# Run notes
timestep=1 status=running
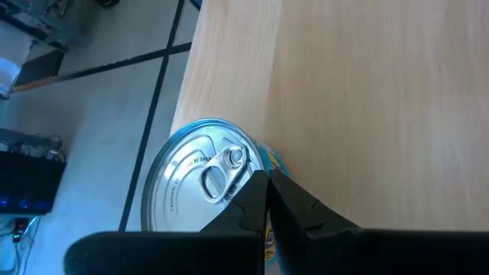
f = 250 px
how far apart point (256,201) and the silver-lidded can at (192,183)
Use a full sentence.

Measured in 3D, the distance from point (256,201) to the silver-lidded can at (192,183) is 6.6 cm.

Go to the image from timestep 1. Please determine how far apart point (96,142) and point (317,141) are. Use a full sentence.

Measured in 3D, the distance from point (96,142) to point (317,141) is 227.6 cm.

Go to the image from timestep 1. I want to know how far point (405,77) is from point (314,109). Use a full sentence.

The real-world distance between point (405,77) and point (314,109) is approximately 4.7 cm.

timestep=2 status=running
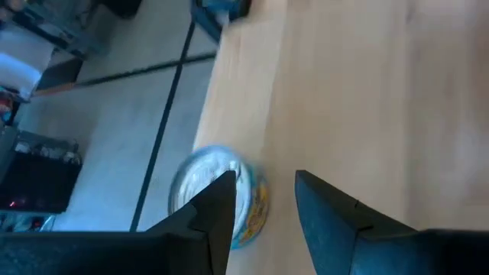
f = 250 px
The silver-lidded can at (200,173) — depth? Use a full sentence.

In this image, the depth of the silver-lidded can at (200,173) is roughly 20.8 cm.

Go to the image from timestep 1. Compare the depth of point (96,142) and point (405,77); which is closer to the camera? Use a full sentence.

Looking at point (96,142) and point (405,77), what sits nearer the lens is point (405,77).

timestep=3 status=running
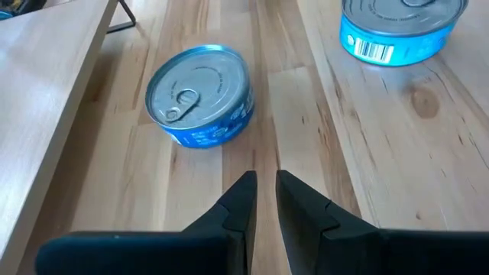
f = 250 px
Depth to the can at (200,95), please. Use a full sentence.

The range from the camera to the can at (200,95) is 18.5 cm.

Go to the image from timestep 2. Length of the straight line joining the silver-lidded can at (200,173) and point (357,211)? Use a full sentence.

Measured in 3D, the distance from the silver-lidded can at (200,173) to point (357,211) is 15.6 cm.

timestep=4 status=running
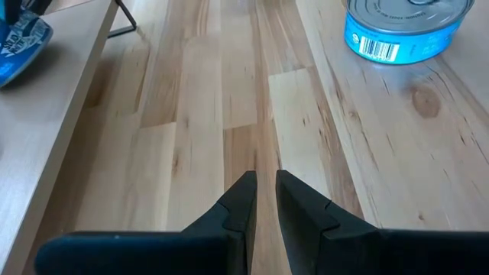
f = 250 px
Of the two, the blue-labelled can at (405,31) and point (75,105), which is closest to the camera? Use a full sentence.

Of the blue-labelled can at (405,31) and point (75,105), the shallower in depth is the blue-labelled can at (405,31).

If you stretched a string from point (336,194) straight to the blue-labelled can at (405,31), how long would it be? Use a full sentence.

The Euclidean distance from point (336,194) to the blue-labelled can at (405,31) measures 12.7 cm.

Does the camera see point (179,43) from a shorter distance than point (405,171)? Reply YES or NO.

NO

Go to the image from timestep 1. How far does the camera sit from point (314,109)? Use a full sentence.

The z-distance from the camera to point (314,109) is 14.1 cm.

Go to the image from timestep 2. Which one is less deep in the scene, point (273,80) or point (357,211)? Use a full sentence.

For point (273,80) versus point (357,211), closer to the camera is point (357,211).

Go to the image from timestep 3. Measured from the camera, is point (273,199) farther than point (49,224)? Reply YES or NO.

NO

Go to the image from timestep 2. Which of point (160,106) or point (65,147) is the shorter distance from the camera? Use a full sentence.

Of the two, point (160,106) and point (65,147), the one nearest the camera is point (160,106).

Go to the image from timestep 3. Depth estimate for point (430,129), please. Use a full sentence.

The camera depth at point (430,129) is 16.7 cm.

